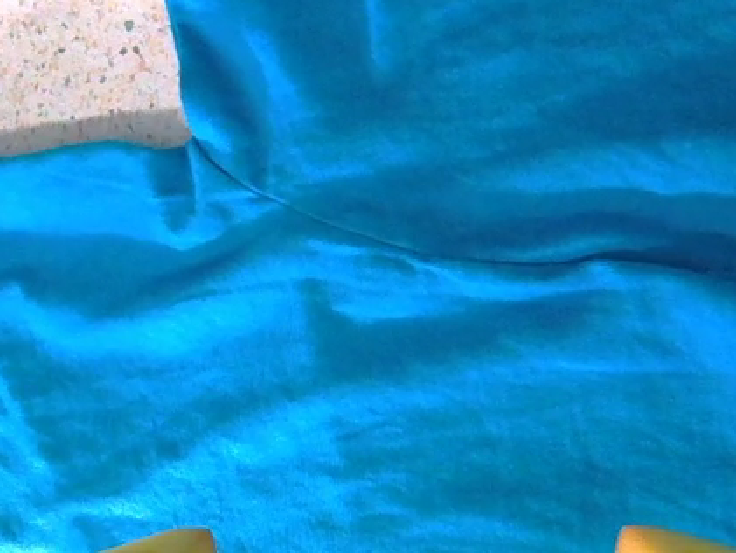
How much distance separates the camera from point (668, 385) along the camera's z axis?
154mm

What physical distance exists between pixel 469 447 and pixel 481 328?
3.3cm

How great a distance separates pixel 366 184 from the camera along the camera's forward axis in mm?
193

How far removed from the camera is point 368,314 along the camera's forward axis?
7.70 inches

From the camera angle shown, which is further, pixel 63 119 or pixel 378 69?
pixel 63 119

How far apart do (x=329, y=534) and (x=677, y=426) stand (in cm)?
11.0

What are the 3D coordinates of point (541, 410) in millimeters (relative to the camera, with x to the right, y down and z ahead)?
(44, 34, 172)

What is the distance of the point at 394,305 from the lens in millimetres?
191

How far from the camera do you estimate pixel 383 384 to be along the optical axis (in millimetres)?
195

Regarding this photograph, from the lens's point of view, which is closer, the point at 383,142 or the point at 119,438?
the point at 383,142

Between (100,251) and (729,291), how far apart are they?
0.21m

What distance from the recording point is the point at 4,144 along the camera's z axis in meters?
0.29

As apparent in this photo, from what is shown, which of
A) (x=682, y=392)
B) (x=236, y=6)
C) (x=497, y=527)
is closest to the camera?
(x=682, y=392)

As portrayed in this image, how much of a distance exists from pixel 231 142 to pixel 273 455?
9.8 cm

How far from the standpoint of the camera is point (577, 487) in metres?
0.17

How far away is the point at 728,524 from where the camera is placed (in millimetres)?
149

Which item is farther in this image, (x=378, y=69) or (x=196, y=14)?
(x=196, y=14)

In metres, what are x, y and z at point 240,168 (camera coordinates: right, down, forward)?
(-0.038, -0.032, 0.212)

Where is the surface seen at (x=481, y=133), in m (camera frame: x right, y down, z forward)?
(0.029, -0.036, 0.176)

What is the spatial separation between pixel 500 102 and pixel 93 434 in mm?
195

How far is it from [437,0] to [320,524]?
0.15m

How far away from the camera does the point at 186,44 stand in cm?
21.9

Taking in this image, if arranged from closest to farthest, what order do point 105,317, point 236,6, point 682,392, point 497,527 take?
point 682,392
point 497,527
point 236,6
point 105,317
